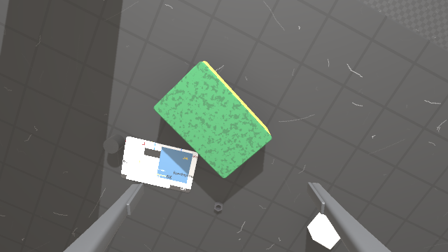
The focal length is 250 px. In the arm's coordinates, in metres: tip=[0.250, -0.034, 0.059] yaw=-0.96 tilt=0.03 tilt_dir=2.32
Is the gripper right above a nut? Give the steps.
Nut: pixel (217, 208)
Where the gripper would land: (228, 136)
Error right in the image ~ -0.013 m
Error up in the image ~ -0.103 m
Image right, in the arm's axes = (cos(yaw), sin(yaw)) = (cos(-0.96), sin(-0.96)) = (0.574, -0.819)
Image up, in the arm's axes = (-sin(yaw), cos(yaw)) = (0.819, 0.574)
Move = error right * image right + error up * image up = -0.013 * (0.574, -0.819) + (-0.103) * (0.819, 0.574) = (-0.092, -0.048) m
Target = tip + move = (0.250, -0.034) + (-0.092, -0.048) = (0.158, -0.082) m
Distance to move = sqrt((-0.092)**2 + (-0.048)**2) = 0.104 m
Lined up (within 0.02 m)? 0.104 >= 0.02, so no
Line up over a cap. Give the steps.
Cap: pixel (113, 143)
Where the gripper would land: (228, 136)
Error right in the image ~ -0.126 m
Error up in the image ~ -0.014 m
Image right, in the arm's axes = (cos(yaw), sin(yaw)) = (cos(-0.96), sin(-0.96)) = (0.574, -0.819)
Image up, in the arm's axes = (-sin(yaw), cos(yaw)) = (0.819, 0.574)
Move = error right * image right + error up * image up = -0.126 * (0.574, -0.819) + (-0.014) * (0.819, 0.574) = (-0.084, 0.095) m
Target = tip + move = (0.250, -0.034) + (-0.084, 0.095) = (0.166, 0.061) m
Distance to move = sqrt((-0.084)**2 + 0.095**2) = 0.127 m
Lined up already (within 0.02 m)? 0.127 >= 0.02, so no
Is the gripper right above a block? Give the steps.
Block: pixel (323, 231)
Where the gripper would land: (228, 136)
Error right in the image ~ 0.109 m
Error up in the image ~ -0.116 m
Image right, in the arm's axes = (cos(yaw), sin(yaw)) = (cos(-0.96), sin(-0.96)) = (0.574, -0.819)
Image up, in the arm's axes = (-sin(yaw), cos(yaw)) = (0.819, 0.574)
Move = error right * image right + error up * image up = 0.109 * (0.574, -0.819) + (-0.116) * (0.819, 0.574) = (-0.032, -0.156) m
Target = tip + move = (0.250, -0.034) + (-0.032, -0.156) = (0.218, -0.190) m
Distance to move = sqrt((-0.032)**2 + (-0.156)**2) = 0.159 m
Lined up (within 0.02 m)? 0.159 >= 0.02, so no
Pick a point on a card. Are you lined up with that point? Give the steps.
Card: pixel (158, 164)
Where the gripper would land: (228, 136)
Error right in the image ~ -0.083 m
Error up in the image ~ -0.046 m
Image right, in the arm's axes = (cos(yaw), sin(yaw)) = (cos(-0.96), sin(-0.96)) = (0.574, -0.819)
Image up, in the arm's axes = (-sin(yaw), cos(yaw)) = (0.819, 0.574)
Move = error right * image right + error up * image up = -0.083 * (0.574, -0.819) + (-0.046) * (0.819, 0.574) = (-0.085, 0.042) m
Target = tip + move = (0.250, -0.034) + (-0.085, 0.042) = (0.165, 0.008) m
Distance to move = sqrt((-0.085)**2 + 0.042**2) = 0.095 m
Lined up (within 0.02 m)? 0.095 >= 0.02, so no
